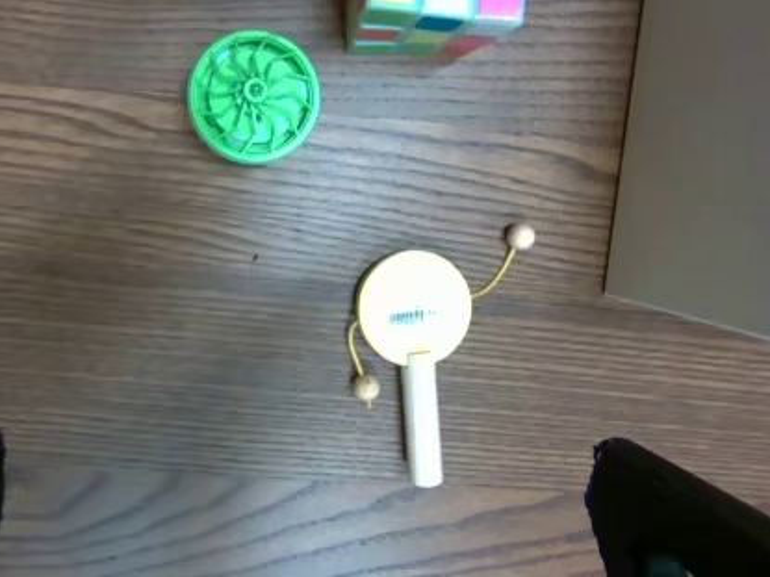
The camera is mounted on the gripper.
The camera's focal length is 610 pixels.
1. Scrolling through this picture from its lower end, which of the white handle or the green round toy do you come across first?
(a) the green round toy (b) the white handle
b
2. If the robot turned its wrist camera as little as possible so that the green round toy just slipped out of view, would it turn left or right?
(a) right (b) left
a
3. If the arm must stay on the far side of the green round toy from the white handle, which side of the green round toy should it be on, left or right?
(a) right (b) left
b
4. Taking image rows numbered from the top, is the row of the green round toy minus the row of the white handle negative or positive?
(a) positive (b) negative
b
